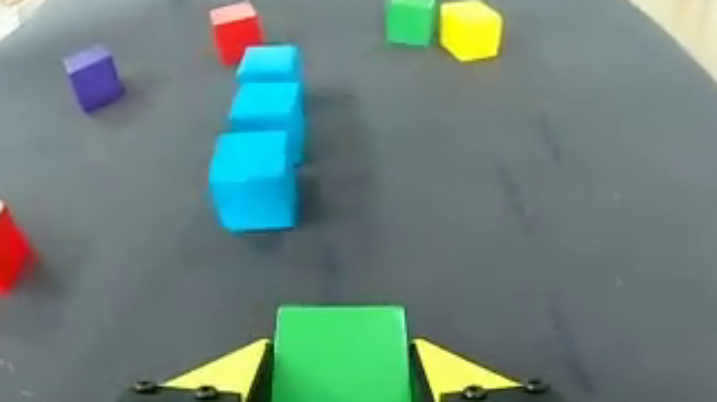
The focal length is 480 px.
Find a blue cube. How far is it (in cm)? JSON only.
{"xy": [250, 169], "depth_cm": 18.1}
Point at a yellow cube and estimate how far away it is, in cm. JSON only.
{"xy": [470, 28], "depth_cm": 29.0}
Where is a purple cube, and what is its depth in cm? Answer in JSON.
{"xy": [97, 84], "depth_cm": 27.1}
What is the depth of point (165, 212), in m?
0.205
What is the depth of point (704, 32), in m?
2.225
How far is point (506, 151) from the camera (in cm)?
23.1
